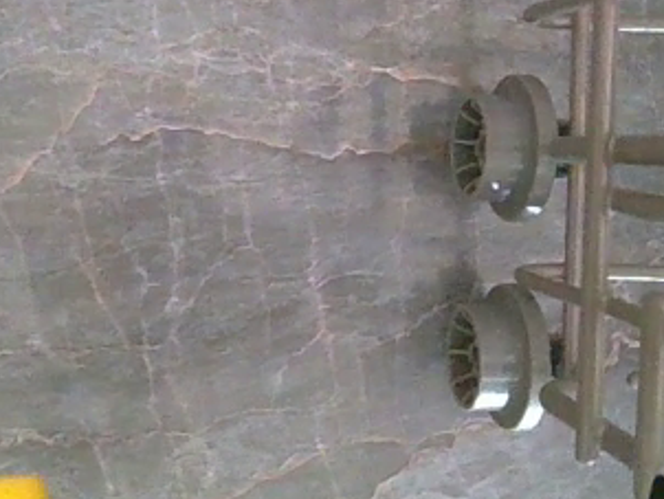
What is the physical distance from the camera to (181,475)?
8.82 inches

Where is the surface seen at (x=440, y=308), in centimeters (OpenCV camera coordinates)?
(2.9, 1.6, 23.4)

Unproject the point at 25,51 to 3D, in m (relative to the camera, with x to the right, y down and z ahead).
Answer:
(-0.074, -0.048, 0.204)

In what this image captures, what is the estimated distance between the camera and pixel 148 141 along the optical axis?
0.699 feet

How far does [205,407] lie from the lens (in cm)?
22.3

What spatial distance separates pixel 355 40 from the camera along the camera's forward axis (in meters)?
0.221

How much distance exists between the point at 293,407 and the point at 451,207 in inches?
2.65

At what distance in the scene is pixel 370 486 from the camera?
0.235 meters

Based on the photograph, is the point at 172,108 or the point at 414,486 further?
the point at 414,486

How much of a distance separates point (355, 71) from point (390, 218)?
0.040 meters

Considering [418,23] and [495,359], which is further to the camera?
[418,23]

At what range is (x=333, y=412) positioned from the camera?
23.1 centimetres

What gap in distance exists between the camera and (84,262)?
213 millimetres

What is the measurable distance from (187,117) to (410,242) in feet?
0.218

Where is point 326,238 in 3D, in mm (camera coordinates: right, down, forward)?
(-1, -3, 225)

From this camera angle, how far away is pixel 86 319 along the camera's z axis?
0.704ft

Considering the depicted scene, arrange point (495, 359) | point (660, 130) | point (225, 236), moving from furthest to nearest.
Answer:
point (660, 130) > point (225, 236) > point (495, 359)

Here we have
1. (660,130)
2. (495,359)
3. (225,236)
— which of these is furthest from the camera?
(660,130)

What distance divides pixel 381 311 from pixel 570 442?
6.8 cm

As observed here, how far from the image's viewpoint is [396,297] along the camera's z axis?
231 millimetres

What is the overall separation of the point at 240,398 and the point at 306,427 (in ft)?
0.063

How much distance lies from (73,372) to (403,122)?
10.5 cm

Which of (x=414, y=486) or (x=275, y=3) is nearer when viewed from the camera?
(x=275, y=3)
